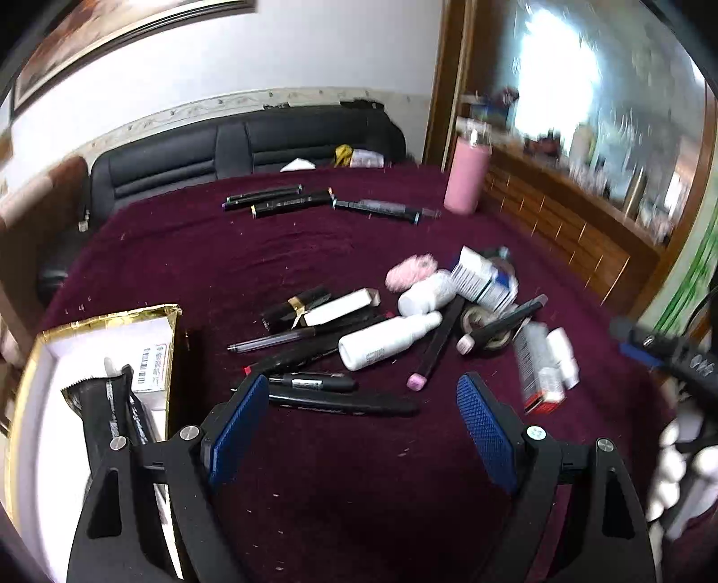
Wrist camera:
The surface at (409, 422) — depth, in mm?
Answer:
The depth is 190mm.
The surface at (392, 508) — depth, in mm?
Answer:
The depth is 141mm.
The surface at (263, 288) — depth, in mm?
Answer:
The depth is 283mm.
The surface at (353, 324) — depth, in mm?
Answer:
The depth is 243mm.
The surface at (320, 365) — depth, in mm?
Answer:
The depth is 222mm.
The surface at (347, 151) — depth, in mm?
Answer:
The depth is 1219mm.
